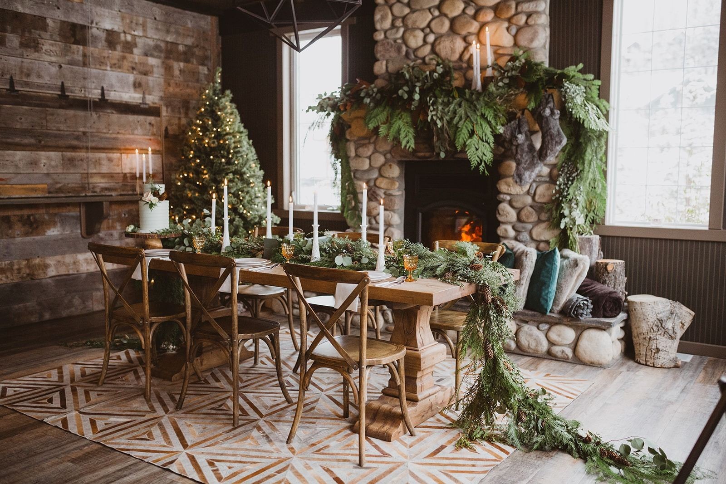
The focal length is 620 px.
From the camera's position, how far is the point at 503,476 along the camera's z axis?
9.20ft

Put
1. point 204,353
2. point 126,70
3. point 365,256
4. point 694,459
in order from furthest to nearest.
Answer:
point 126,70, point 204,353, point 365,256, point 694,459

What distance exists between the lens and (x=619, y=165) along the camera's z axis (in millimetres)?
5004

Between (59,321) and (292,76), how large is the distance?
3.38 meters

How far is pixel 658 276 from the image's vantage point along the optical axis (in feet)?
16.0

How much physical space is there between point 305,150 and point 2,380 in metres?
3.68

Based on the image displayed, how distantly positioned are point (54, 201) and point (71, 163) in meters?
0.49

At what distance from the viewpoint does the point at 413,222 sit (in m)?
5.82

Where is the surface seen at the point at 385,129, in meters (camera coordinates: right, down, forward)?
(0.20, -0.97, 5.35)

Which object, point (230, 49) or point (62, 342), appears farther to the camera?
point (230, 49)

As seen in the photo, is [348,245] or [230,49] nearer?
[348,245]

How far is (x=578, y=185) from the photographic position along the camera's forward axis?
481 centimetres

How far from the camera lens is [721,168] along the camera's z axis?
4.54 m

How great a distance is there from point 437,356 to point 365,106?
2.92m

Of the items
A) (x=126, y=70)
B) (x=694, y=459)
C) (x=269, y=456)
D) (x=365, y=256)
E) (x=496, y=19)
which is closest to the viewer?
(x=694, y=459)

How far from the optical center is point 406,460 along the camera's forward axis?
2.93 m

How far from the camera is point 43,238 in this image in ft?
18.7

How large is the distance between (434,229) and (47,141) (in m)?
3.60

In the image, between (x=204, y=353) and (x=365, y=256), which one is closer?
(x=365, y=256)

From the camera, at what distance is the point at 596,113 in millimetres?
4742

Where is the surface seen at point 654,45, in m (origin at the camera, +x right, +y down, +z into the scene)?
(2.25, -1.52, 4.82)

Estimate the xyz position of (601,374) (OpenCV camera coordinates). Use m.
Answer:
(1.65, 0.91, 4.31)

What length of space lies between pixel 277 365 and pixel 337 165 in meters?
2.93
